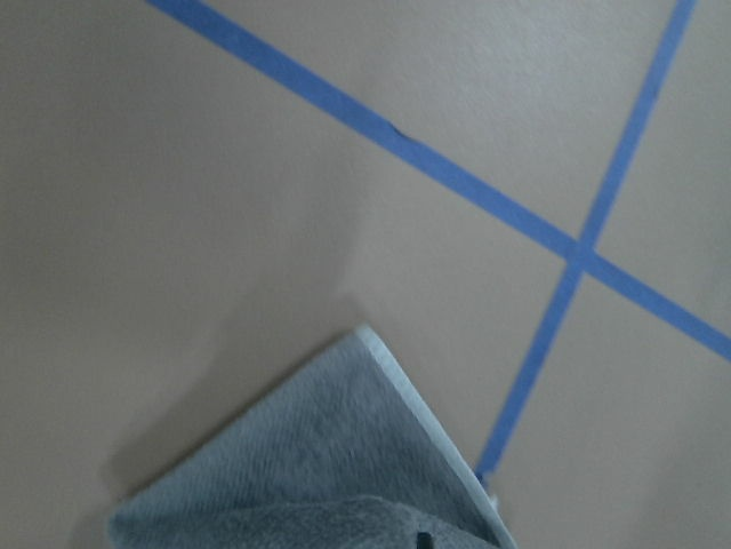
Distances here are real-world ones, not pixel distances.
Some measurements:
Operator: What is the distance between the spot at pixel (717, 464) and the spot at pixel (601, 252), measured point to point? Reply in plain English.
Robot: The spot at pixel (717, 464) and the spot at pixel (601, 252) are 13.5 cm apart.
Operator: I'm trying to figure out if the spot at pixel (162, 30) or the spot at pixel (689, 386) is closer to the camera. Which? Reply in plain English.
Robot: Checking the spot at pixel (162, 30) against the spot at pixel (689, 386), the one with less depth is the spot at pixel (162, 30).
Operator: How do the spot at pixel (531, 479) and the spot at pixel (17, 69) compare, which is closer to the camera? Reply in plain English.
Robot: Comparing the spot at pixel (531, 479) with the spot at pixel (17, 69), the nearer to the camera is the spot at pixel (17, 69).
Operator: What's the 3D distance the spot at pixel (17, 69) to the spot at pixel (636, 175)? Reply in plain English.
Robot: The estimated distance from the spot at pixel (636, 175) to the spot at pixel (17, 69) is 24.7 cm.
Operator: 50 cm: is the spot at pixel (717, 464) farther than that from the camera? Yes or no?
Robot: No.
